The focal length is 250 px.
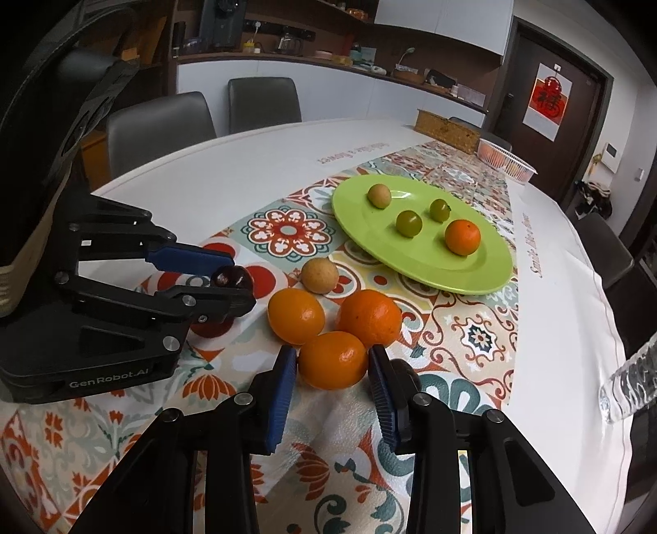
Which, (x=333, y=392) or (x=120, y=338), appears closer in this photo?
(x=120, y=338)

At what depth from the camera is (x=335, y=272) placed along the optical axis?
0.18 metres

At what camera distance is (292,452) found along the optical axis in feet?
0.36

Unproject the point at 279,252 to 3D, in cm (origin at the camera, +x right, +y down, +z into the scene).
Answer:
(-4.6, -2.6, 21.3)

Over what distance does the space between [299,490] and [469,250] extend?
249mm

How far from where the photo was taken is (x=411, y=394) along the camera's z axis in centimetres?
8.3

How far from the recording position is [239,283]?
0.14 meters

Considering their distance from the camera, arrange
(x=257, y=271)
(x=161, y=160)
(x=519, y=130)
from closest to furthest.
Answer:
1. (x=257, y=271)
2. (x=161, y=160)
3. (x=519, y=130)

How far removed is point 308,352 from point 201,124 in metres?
0.88

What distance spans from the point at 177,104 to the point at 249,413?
2.998 ft

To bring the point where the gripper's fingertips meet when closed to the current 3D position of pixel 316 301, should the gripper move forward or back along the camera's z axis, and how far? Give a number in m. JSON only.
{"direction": "forward", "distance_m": 0.021}

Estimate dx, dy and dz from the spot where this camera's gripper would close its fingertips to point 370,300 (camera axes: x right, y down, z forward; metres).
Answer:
(0.021, -0.026, 0.014)

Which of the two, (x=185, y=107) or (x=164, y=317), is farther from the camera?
(x=185, y=107)

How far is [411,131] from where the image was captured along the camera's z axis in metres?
0.81

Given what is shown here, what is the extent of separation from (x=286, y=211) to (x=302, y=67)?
1.25m

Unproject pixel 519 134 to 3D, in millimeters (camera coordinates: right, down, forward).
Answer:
(1593, -1266, 1435)

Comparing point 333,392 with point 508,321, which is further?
point 508,321

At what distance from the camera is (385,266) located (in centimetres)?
22.2

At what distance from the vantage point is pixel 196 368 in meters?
0.13

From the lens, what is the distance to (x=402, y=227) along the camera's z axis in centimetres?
24.2

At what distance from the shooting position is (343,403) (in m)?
0.13

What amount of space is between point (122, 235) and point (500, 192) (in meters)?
0.69

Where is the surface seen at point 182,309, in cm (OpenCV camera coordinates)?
(-6.4, 1.1, 9.4)

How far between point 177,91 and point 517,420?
1.16m

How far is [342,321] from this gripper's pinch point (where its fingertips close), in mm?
23

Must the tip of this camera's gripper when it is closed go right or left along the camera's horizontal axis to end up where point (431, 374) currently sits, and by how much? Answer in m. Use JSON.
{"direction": "right", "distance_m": 0.066}

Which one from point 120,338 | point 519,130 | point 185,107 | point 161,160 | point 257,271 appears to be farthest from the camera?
point 519,130
